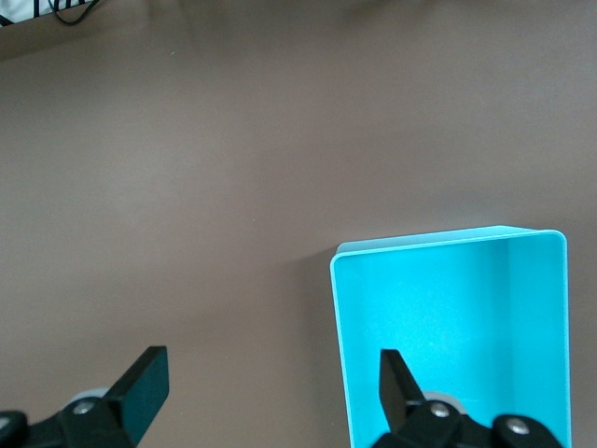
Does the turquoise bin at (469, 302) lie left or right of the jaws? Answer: right
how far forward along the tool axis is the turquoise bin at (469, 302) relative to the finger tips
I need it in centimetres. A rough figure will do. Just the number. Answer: 29
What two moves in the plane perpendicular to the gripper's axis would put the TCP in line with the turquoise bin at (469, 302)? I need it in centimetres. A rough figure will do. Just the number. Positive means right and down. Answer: (23, 8)
